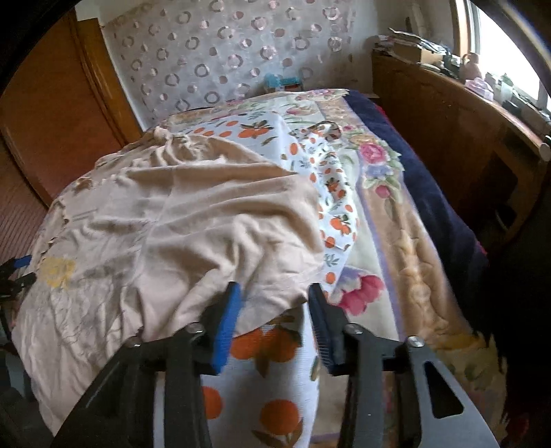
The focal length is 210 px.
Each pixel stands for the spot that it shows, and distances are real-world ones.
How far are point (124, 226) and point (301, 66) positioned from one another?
77.80 inches

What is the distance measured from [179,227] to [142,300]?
0.220ft

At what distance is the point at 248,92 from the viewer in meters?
1.667

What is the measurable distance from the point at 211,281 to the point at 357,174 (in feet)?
1.741

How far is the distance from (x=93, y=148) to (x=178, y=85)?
3.786ft

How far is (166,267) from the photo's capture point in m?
0.147

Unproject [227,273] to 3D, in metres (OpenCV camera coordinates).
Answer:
(-0.028, 0.021, 0.132)

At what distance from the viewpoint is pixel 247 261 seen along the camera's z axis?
13.5cm

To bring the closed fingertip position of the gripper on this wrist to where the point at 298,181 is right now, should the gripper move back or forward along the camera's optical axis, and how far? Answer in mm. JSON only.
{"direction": "forward", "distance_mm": 45}

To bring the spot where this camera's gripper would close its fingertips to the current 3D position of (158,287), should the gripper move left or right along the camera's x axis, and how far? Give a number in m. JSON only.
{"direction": "left", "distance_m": 0.081}

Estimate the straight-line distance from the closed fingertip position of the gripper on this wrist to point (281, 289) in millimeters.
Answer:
9

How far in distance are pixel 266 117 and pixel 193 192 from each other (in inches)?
6.60

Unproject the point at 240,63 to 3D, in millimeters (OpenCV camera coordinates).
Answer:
(-279, -1523, 1443)

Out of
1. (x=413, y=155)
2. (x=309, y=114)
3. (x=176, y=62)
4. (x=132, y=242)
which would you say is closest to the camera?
(x=132, y=242)

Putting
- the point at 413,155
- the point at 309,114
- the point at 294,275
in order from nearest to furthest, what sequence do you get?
the point at 294,275, the point at 413,155, the point at 309,114

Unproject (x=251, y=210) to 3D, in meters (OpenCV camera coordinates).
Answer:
(-0.016, -0.021, 0.162)

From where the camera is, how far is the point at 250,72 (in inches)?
59.73

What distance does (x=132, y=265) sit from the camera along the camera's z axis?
148 mm

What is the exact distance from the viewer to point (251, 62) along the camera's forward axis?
1.443 meters

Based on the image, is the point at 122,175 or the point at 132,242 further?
the point at 122,175

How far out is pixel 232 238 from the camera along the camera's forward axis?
0.143 meters

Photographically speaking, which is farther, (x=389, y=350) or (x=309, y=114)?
(x=309, y=114)

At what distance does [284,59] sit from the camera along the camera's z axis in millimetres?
1411

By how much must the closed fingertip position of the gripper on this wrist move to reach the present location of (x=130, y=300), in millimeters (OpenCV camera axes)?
(-104, 9, 1)

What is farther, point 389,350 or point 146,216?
point 146,216

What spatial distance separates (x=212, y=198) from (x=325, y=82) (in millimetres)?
1966

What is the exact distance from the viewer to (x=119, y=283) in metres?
0.139
